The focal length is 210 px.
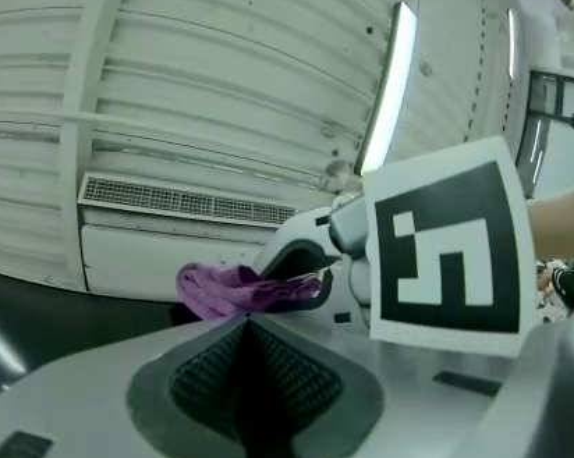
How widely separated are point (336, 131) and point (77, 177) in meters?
1.676

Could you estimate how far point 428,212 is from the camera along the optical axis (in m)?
0.083

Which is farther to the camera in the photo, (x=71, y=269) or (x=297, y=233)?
(x=71, y=269)

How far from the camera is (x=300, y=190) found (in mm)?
1582

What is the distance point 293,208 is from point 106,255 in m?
1.137

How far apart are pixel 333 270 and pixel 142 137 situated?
126.9 cm

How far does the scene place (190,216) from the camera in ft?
3.259

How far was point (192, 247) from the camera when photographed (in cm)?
106.4

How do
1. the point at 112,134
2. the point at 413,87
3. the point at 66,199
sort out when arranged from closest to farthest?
the point at 66,199, the point at 112,134, the point at 413,87

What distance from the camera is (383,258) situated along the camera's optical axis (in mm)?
96

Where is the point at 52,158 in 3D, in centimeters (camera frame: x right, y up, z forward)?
(-134.7, 40.1, 71.4)

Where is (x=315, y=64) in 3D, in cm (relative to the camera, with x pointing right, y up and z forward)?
(23.3, 106.7, 117.3)

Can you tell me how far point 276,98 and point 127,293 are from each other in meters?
1.512

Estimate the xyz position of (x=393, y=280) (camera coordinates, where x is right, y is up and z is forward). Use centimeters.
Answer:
(4.8, -2.3, 9.2)

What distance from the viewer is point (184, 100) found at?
0.958m

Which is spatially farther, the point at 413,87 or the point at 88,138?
the point at 413,87

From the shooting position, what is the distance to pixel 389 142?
1.215 m

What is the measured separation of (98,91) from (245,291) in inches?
52.15

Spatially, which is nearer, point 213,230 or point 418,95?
point 213,230

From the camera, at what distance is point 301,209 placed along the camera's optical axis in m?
1.665

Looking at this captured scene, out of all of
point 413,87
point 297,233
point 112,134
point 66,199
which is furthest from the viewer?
point 413,87

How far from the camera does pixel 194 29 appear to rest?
785 mm

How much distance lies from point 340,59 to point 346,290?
1665mm
